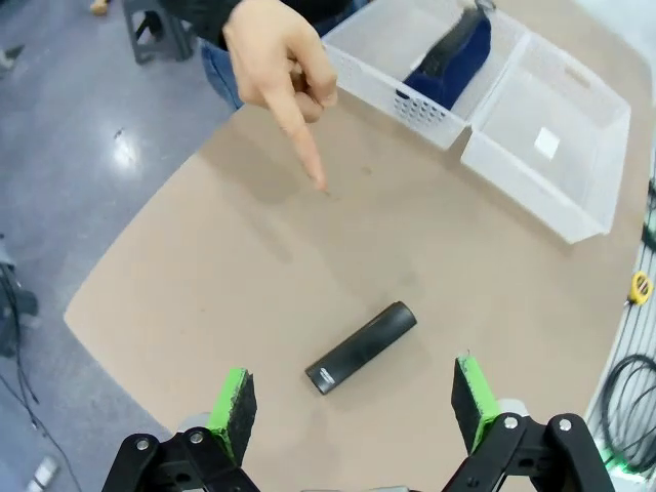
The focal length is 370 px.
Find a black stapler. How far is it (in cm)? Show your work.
Position in the image: (362, 349)
Edges: (313, 384), (409, 311)
Apparent size = √((409 − 313)² + (384 − 311)²) = 121 px
Actual size ≈ 11.2 cm
Depth = focal length × actual size / apparent size = 370 × 11.2 / 121 = 34.2 cm
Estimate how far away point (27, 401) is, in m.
1.111
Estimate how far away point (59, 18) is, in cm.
166.1
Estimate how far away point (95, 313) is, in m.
0.364
